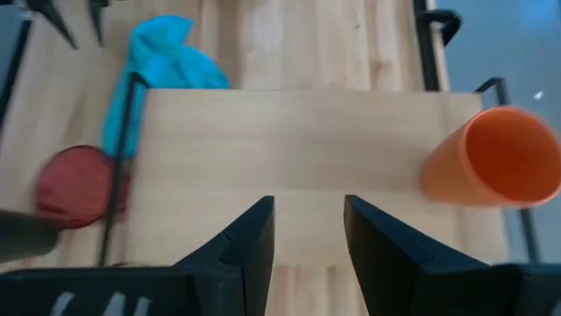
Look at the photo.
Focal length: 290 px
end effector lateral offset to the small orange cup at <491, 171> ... right by 0.198 m
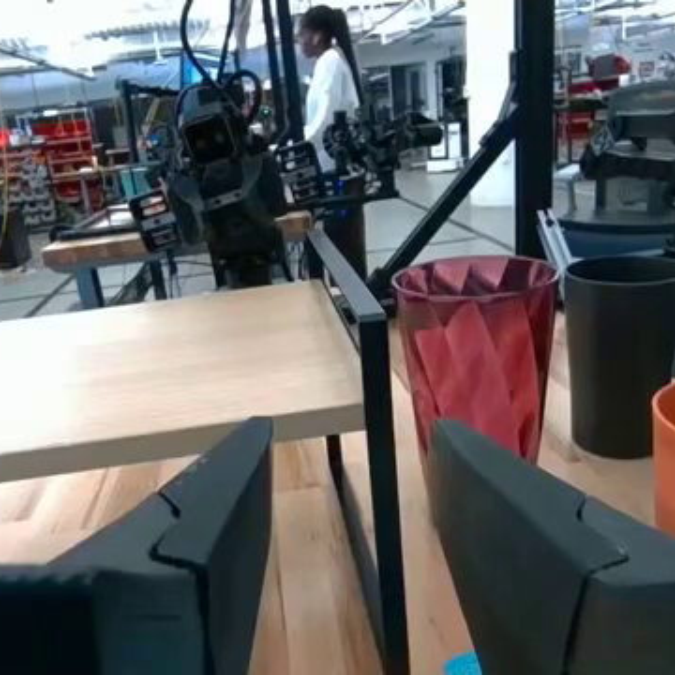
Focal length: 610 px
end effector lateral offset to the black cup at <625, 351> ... right by 0.197 m
